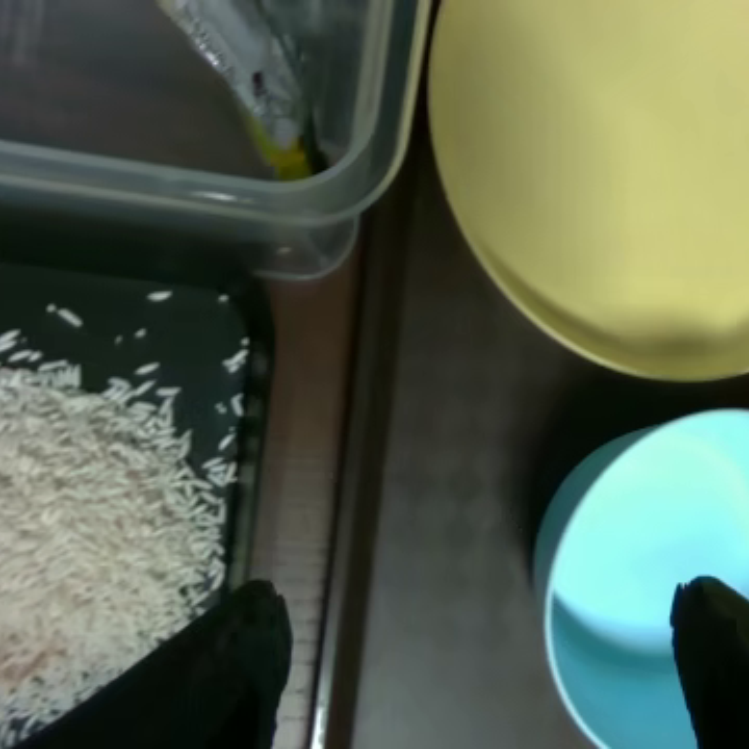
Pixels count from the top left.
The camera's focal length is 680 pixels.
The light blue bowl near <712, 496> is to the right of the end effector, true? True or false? true
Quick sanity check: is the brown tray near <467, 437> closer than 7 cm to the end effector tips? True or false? false
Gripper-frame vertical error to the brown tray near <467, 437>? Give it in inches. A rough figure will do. The TCP, moving up or down in the gripper's frame to center on the brown tray near <467, 437>, needs to go 2 in down.
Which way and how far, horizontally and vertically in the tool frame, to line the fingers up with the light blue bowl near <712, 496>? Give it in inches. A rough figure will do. The alignment correction needed for the light blue bowl near <712, 496> in the tool frame is 4 in to the right and 3 in down.
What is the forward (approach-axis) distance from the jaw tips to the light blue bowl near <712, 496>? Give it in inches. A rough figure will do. Depth-wise, along the approach, the light blue bowl near <712, 496> lies in front of the fingers by 6 in.
